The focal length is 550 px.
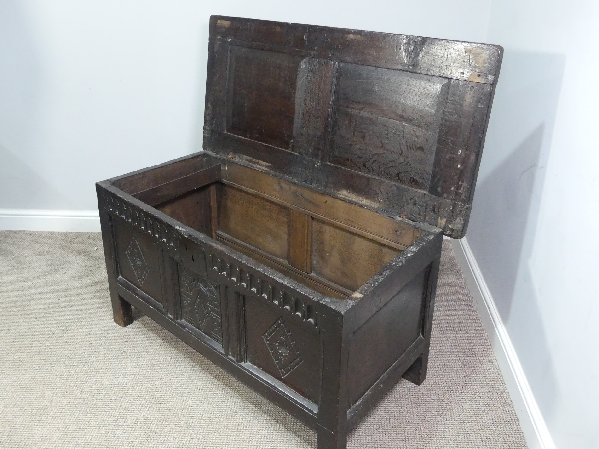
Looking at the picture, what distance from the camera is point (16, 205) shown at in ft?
9.16

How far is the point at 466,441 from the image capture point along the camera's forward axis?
166 centimetres

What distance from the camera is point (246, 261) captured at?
58.9 inches

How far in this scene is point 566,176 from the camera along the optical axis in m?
1.54

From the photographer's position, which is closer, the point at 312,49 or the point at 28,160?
the point at 312,49

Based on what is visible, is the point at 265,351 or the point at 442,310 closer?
the point at 265,351

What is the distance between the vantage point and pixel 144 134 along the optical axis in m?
2.60

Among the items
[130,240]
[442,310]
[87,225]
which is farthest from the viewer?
[87,225]

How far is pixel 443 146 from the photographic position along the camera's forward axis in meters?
1.59

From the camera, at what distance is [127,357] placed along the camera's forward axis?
78.6 inches

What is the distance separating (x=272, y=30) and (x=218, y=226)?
2.82 ft

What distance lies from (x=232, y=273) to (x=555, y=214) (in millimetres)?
958

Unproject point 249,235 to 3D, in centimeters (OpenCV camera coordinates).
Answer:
(-21, 4, 227)

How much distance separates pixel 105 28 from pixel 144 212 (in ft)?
3.52

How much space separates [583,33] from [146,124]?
6.09ft

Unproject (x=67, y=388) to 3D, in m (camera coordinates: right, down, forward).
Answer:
(-0.79, 0.56, 1.85)

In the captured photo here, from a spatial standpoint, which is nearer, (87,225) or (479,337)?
(479,337)

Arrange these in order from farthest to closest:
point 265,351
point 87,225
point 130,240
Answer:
point 87,225 > point 130,240 > point 265,351

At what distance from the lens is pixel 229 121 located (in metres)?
2.16

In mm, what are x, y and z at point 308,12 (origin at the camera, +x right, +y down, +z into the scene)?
(37, -881, 2264)

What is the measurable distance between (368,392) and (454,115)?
2.72 feet

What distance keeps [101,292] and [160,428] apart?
861mm

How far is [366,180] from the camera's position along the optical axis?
179 cm
